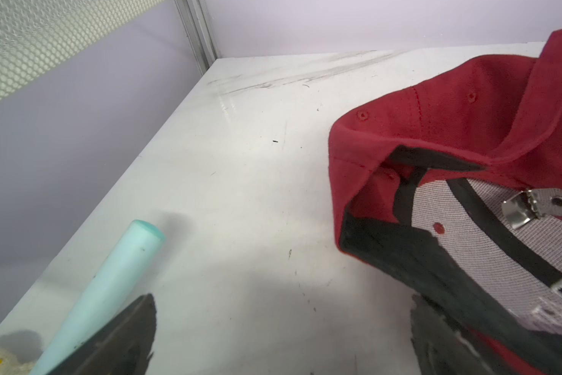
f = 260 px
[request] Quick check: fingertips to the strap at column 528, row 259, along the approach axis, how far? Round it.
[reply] 5 centimetres
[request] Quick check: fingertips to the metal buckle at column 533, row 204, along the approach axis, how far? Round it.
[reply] 7 centimetres
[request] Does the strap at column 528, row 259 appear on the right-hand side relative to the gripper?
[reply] yes
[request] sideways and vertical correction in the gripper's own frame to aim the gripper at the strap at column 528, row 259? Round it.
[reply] right: 15 centimetres, down: 3 centimetres
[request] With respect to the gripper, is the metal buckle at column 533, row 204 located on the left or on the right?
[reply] right
